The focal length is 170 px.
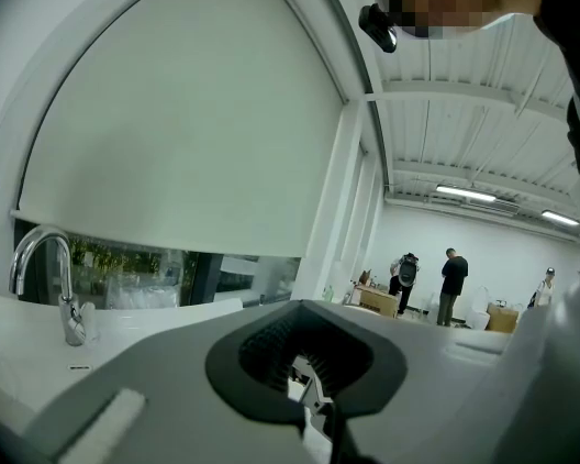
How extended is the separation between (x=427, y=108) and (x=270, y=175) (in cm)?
209.7

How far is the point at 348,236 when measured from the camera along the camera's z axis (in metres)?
2.201

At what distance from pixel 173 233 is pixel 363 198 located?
7.350 ft

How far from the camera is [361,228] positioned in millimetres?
2140

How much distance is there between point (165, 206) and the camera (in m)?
0.473

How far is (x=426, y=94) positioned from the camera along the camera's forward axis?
0.964 metres

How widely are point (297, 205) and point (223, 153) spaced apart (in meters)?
0.592

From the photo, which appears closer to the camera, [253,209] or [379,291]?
[253,209]

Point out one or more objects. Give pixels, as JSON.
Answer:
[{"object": "chrome faucet", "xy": [66, 280]}, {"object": "ceiling strip lights", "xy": [467, 194]}]

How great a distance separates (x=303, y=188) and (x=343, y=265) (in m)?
1.469

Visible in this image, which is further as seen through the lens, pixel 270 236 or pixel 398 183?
pixel 398 183

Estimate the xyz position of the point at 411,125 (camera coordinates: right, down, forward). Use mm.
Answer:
(1637, -1422, 1649)

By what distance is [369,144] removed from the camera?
6.554 feet

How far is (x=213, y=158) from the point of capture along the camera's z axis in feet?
1.850

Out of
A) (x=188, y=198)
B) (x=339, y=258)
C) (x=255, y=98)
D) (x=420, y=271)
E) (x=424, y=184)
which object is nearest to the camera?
(x=188, y=198)

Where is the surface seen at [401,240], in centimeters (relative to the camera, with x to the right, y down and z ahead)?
(263.4, 23.1, 345.5)

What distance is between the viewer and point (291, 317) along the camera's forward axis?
10.0 cm

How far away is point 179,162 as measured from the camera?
471 mm
